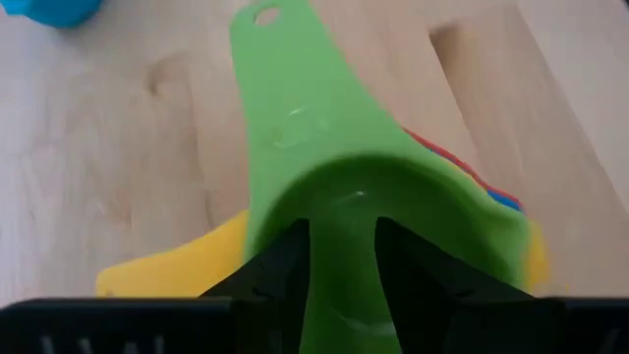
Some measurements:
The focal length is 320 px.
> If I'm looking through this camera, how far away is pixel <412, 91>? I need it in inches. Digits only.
6.2
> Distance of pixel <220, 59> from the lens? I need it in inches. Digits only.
7.4
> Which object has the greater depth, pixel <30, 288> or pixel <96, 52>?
pixel <96, 52>
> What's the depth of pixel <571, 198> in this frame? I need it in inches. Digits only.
5.1
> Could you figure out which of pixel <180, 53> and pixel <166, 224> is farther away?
pixel <180, 53>
